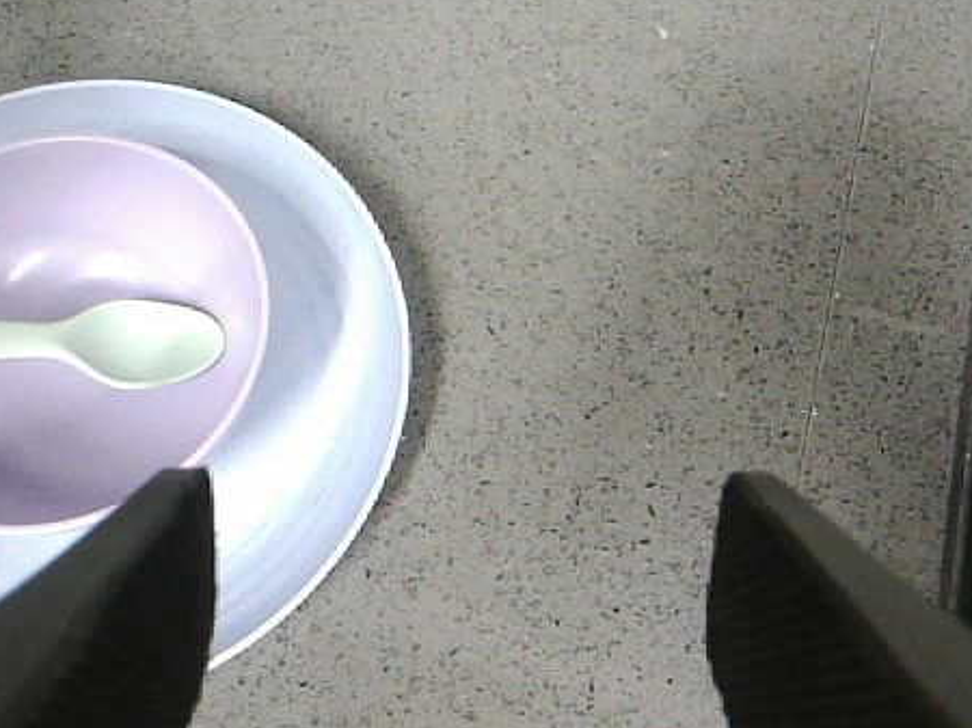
What is the distance that the fingertips are from the purple bowl? Give it in mm. Return JSON.
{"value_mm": 323}

Quick one: lateral offset from the jaws to the spoon? Give it in mm. Return JSON. Positive means left.
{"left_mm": 123}

How far does the hand have to reach forward to get level with the spoon? Give it in mm. Return JSON.
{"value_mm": 249}

